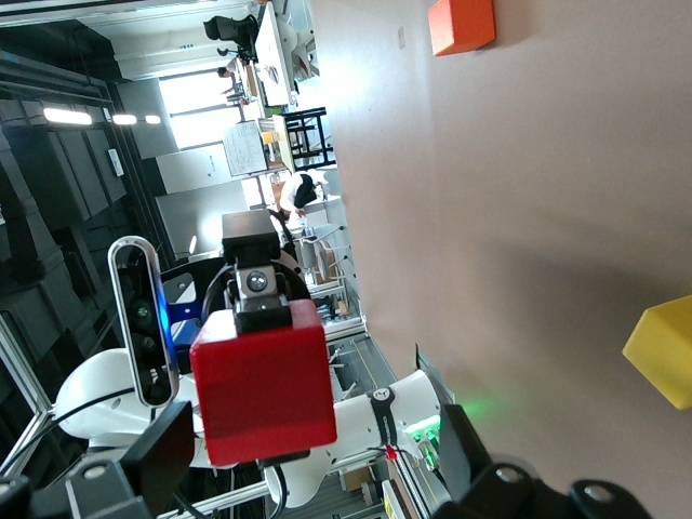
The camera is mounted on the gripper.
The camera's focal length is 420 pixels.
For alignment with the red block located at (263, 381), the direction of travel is left.
